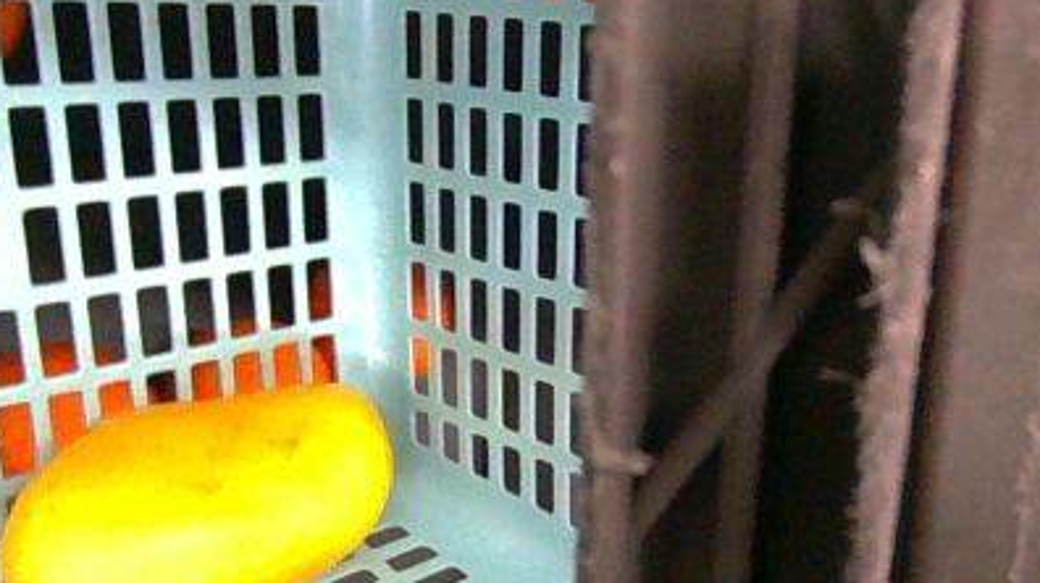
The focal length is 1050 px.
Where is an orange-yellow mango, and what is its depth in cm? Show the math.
Location: (193, 516)
Edges: (1, 573), (390, 444)
Size in pixels = √((390 − 1)² + (573 − 444)²) = 410 px
Real size ≈ 10.1 cm
Distance from the camera = focal length × real size / size in pixels = 1050 × 10.1 / 410 = 25.9 cm
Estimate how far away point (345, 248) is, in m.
0.325
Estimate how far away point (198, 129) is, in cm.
29.0
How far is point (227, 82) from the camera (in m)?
0.295
